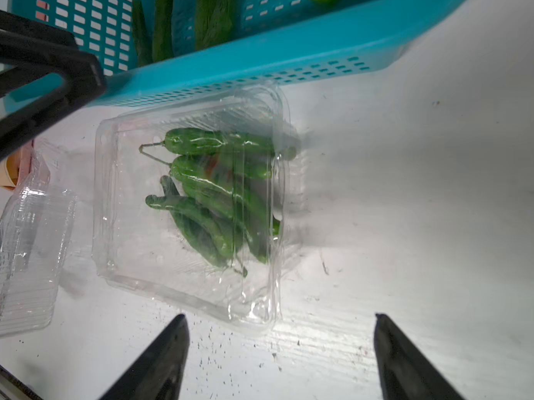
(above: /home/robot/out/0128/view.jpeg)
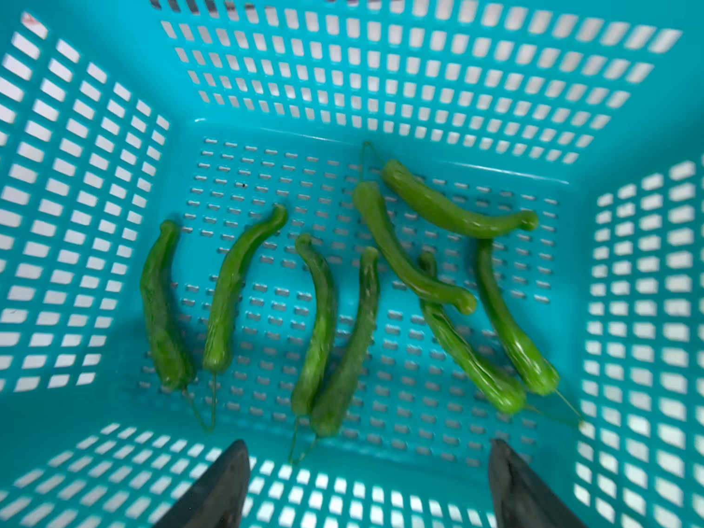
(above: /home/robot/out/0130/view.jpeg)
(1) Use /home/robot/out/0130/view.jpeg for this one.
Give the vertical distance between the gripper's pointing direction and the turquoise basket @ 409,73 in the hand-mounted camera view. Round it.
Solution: up by 4 inches
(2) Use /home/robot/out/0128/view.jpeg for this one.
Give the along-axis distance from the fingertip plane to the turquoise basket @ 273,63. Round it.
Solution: 2 inches
